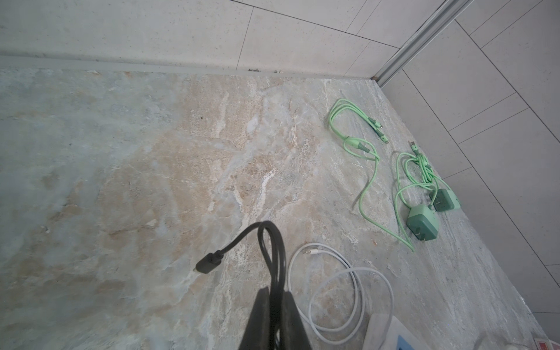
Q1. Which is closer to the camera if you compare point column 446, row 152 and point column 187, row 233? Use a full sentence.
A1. Comparing point column 446, row 152 with point column 187, row 233, the nearer to the camera is point column 187, row 233.

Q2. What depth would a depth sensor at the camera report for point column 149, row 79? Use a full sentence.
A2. The estimated depth of point column 149, row 79 from the camera is 233 mm.

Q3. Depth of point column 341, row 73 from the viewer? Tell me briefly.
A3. Point column 341, row 73 sits 496 mm from the camera.

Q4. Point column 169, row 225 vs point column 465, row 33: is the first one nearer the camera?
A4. Yes.

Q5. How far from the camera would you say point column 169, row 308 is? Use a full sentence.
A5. The distance between the lens and point column 169, row 308 is 158 mm.

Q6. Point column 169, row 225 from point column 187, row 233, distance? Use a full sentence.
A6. The estimated distance from point column 187, row 233 to point column 169, row 225 is 17 mm.

